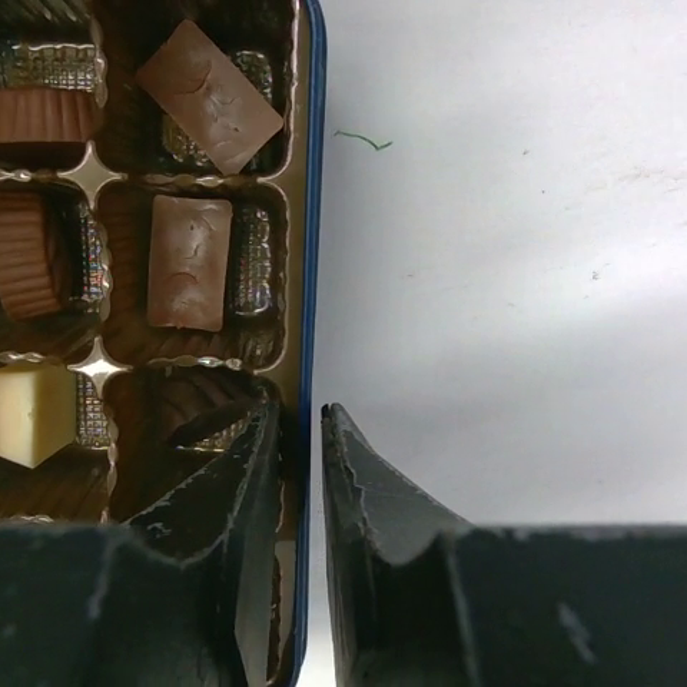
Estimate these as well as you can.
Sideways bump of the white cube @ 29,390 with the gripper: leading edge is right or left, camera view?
left

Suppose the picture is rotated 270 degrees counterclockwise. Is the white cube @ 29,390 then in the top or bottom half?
top

